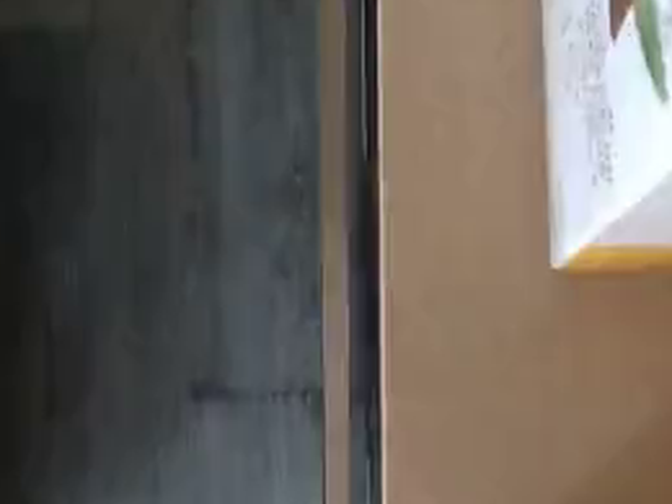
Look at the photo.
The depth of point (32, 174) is 40 inches.
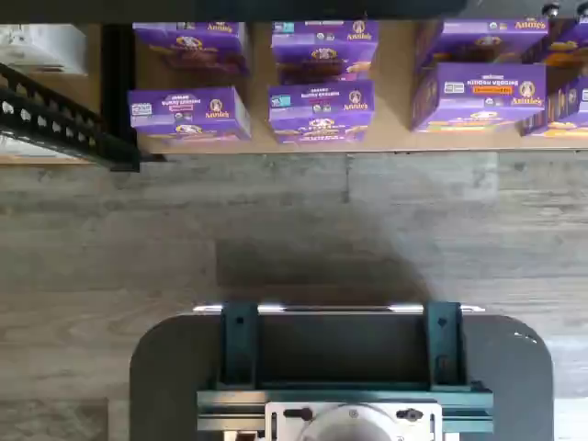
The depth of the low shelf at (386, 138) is 37 inches.
